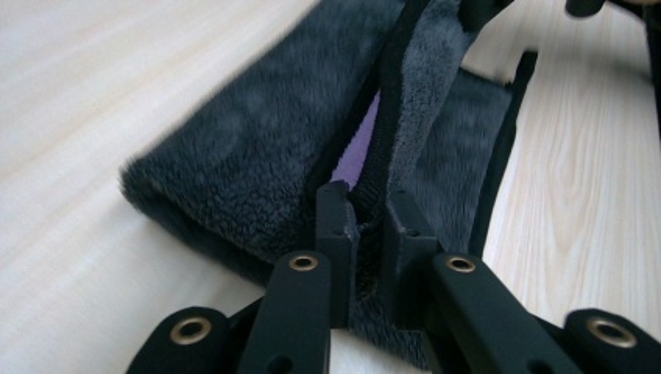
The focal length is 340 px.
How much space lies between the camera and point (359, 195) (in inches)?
3.88

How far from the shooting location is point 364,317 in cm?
12.3

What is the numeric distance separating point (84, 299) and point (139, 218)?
1.46 inches

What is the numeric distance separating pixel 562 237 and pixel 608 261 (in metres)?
0.029

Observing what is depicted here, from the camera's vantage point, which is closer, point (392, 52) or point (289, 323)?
point (289, 323)

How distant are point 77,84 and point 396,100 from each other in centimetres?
17.0

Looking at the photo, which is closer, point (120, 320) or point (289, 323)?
point (289, 323)

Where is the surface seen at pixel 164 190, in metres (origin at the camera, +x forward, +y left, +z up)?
(0.130, 0.064, -0.001)

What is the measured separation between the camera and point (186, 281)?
0.463ft

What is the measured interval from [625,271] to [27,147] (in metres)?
0.316

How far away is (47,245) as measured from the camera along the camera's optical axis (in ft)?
0.449

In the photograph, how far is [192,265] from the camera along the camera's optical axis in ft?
0.475

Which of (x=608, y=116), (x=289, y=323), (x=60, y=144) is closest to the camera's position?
(x=289, y=323)

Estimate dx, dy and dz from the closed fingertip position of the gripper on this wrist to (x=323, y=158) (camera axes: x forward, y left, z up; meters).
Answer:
(0.025, 0.013, 0.019)

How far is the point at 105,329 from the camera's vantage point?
127mm

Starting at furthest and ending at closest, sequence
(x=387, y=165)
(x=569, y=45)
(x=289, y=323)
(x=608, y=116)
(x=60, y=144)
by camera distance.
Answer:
(x=569, y=45) > (x=608, y=116) > (x=60, y=144) > (x=387, y=165) > (x=289, y=323)

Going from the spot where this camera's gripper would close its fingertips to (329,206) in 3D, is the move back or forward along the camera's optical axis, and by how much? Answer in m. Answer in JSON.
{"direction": "back", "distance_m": 0.021}

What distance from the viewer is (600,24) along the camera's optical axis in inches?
13.40

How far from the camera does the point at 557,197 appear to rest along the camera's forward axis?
0.683 feet

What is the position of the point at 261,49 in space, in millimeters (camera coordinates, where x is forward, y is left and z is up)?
(220, 45, 90)

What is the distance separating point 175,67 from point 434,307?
0.194 metres

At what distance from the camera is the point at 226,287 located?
0.143m

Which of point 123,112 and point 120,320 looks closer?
point 120,320

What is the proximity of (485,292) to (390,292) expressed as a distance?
0.024 m

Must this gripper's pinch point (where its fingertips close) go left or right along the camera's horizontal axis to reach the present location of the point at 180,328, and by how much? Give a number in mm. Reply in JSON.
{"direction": "left", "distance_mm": 35}

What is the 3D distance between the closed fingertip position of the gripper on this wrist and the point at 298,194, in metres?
0.023

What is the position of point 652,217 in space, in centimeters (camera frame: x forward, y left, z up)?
(21.5, -20.6, -1.9)
